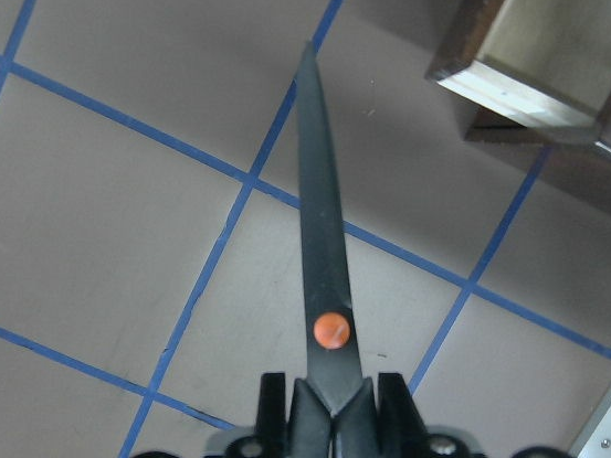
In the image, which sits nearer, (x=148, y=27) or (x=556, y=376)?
(x=148, y=27)

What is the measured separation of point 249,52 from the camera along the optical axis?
1.487ft

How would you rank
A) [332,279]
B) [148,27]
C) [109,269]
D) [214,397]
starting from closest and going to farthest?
[332,279], [148,27], [109,269], [214,397]

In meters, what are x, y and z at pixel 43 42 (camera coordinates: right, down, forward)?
(-0.231, -0.165, 0.442)

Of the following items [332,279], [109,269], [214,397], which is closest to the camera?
[332,279]

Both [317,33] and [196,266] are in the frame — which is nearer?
[317,33]

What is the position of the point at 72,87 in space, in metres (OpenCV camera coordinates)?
(-0.209, -0.127, 0.451)

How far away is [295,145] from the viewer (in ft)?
1.553

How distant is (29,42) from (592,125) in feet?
1.464

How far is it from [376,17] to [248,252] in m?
0.245

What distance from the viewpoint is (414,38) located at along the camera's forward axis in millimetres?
458

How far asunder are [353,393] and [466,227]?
0.386 metres

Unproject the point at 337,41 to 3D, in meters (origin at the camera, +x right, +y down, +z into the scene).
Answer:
(0.029, -0.168, 0.455)

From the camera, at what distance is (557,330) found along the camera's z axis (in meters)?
0.525

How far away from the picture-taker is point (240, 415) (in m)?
0.528

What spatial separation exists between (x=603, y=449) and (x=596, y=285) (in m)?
0.182

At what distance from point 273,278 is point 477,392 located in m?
0.244

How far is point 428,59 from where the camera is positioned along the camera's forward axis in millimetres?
462

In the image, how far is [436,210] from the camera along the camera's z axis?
1.616 feet

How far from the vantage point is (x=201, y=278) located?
19.48 inches

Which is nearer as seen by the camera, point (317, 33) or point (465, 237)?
point (317, 33)

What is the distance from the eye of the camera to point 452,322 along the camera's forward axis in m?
0.518

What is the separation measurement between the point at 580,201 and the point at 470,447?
0.450 meters
